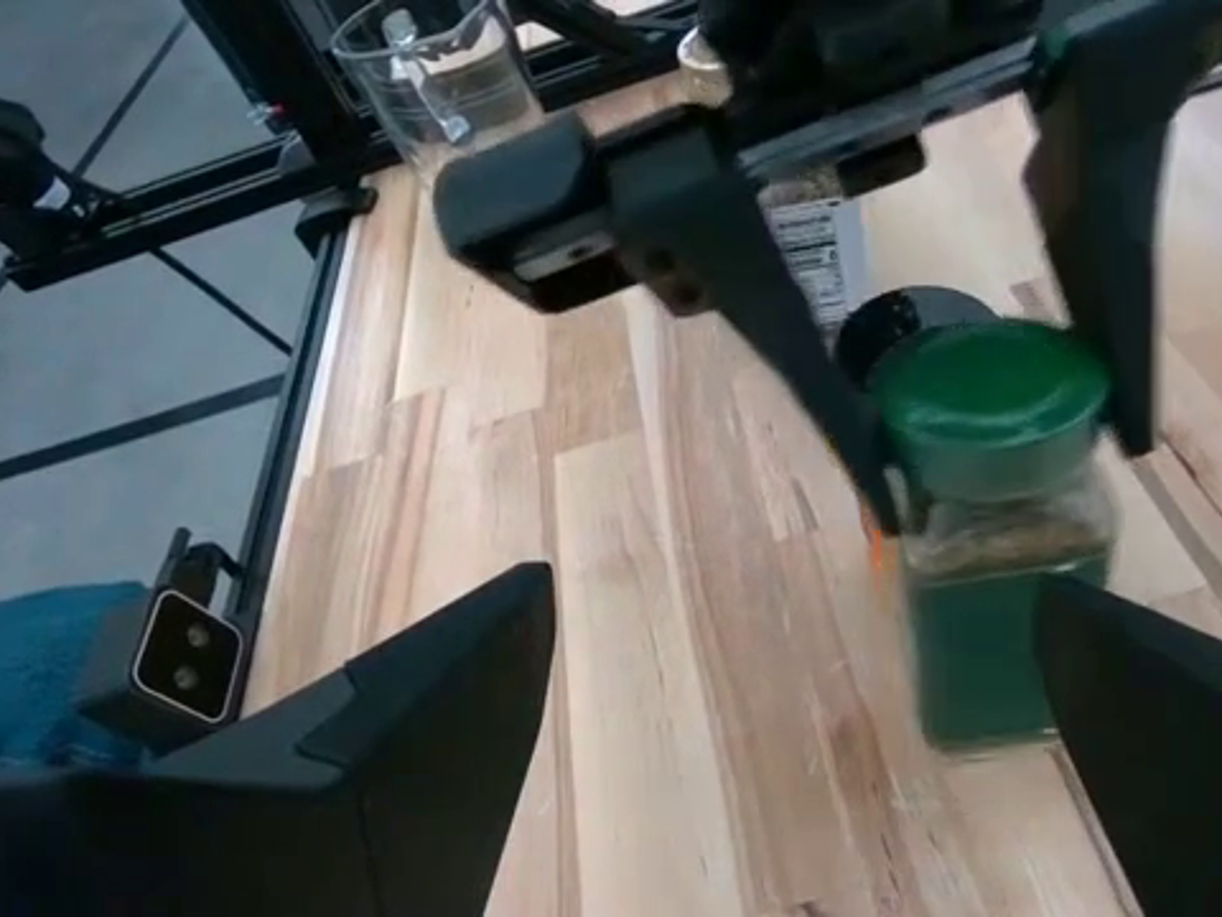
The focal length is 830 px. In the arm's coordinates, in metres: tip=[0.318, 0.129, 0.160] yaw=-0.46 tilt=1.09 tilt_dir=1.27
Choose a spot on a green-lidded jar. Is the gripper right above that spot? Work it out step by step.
Green-lidded jar: pixel (999, 533)
Where the gripper would land: (931, 907)
Error right in the image ≈ 0.031 m
Error up in the image ≈ 0.038 m
Image right, in the arm's axes = (cos(yaw), sin(yaw)) = (cos(-0.46), sin(-0.46)) = (0.896, -0.444)
Image up, in the arm's axes = (-sin(yaw), cos(yaw)) = (0.444, 0.896)
Move = error right × image right + error up × image up = 0.031 × (0.896, -0.444) + 0.038 × (0.444, 0.896) = (0.045, 0.020) m
Goal = tip + move = (0.318, 0.129) + (0.045, 0.020) = (0.363, 0.149) m
Length of the move = √(0.045² + 0.020²) = 0.049 m
Lined up (within 0.02 m)? 0.049 ≥ 0.02, so no
